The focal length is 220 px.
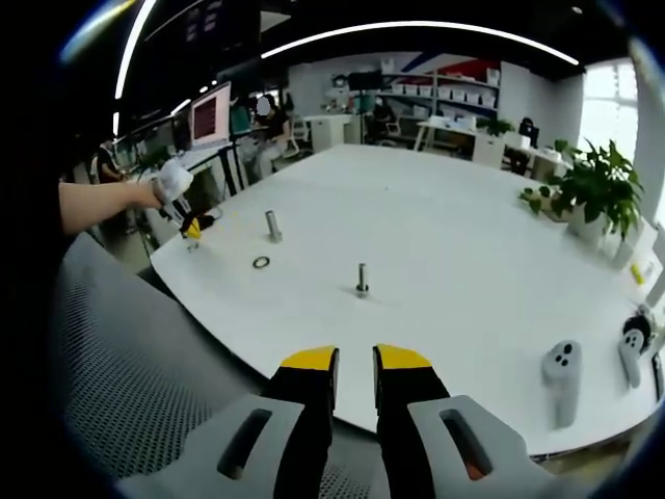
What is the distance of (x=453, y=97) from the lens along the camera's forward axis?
3605 mm

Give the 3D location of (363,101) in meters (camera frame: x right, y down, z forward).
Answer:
(0.265, -2.727, 3.399)

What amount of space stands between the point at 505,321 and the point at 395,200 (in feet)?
1.394

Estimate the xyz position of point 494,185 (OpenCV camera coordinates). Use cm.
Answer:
(57.9, -25.3, 71.2)

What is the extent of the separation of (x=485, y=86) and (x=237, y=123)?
4890 millimetres

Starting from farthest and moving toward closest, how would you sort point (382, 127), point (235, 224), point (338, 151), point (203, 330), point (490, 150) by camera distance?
1. point (382, 127)
2. point (490, 150)
3. point (338, 151)
4. point (235, 224)
5. point (203, 330)

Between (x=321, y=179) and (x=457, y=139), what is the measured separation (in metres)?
4.368

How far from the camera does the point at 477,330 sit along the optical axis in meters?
0.266

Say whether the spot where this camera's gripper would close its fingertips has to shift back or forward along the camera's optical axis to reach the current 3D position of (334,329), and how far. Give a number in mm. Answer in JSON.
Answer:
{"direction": "forward", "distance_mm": 162}

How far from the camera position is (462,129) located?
2414 mm

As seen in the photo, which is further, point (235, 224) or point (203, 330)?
point (235, 224)

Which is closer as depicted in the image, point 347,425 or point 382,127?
point 347,425

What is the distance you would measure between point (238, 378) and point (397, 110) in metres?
5.692

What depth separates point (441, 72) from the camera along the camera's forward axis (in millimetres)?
3528

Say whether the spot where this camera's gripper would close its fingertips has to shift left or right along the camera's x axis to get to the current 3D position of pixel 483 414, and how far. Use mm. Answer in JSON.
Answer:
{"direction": "right", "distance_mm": 31}

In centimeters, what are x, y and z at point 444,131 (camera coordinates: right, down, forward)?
(205.8, -253.6, 394.0)

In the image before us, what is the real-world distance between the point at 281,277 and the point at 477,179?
0.819m

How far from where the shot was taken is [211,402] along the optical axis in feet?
0.593

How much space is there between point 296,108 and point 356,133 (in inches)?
101.96

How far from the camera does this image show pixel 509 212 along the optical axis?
21.14 inches

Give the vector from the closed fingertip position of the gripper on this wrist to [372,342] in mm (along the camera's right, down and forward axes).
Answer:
(20, 67, 141)

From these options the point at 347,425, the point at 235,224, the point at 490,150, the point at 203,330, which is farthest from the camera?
the point at 490,150

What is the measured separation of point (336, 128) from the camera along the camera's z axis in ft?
10.969

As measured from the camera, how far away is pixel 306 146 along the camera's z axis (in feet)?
12.091

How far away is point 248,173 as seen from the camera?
2275 mm

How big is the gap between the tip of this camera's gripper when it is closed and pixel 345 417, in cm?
14.6

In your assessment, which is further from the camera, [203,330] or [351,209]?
[351,209]
